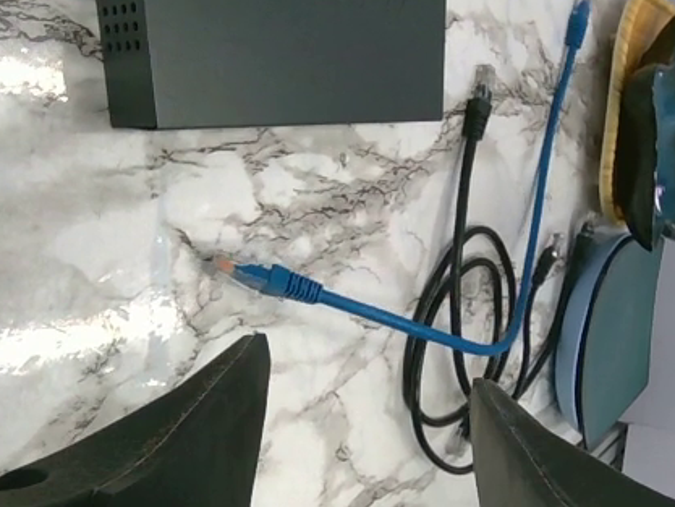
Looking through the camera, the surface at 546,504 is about 7.3 cm away.
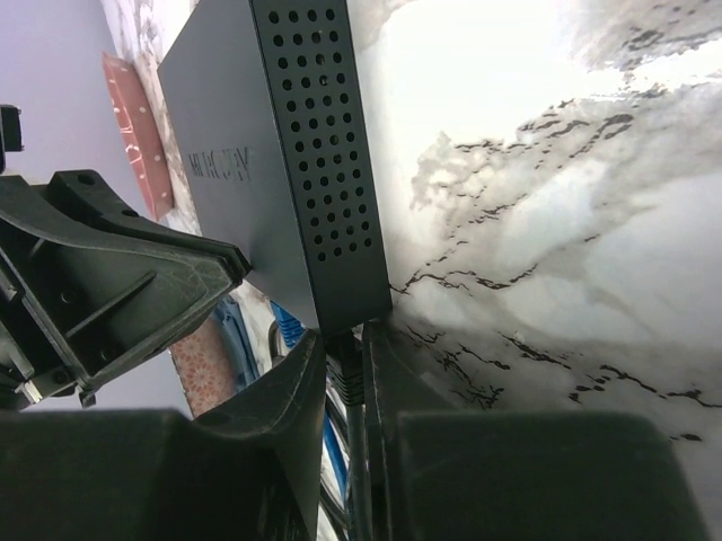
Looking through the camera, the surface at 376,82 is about 11.1 cm away.
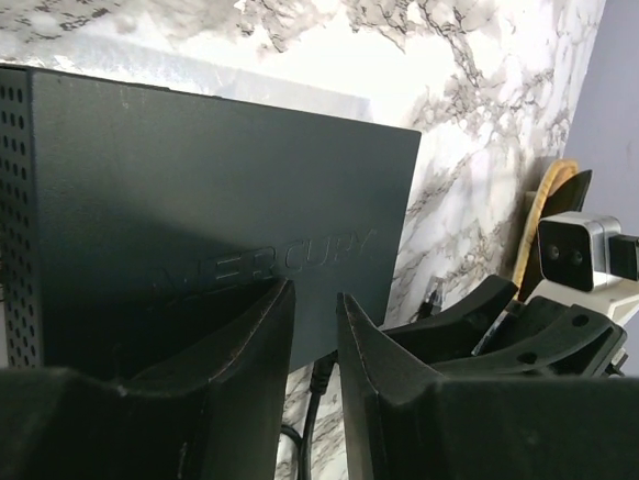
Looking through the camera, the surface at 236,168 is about 12.0 cm away.
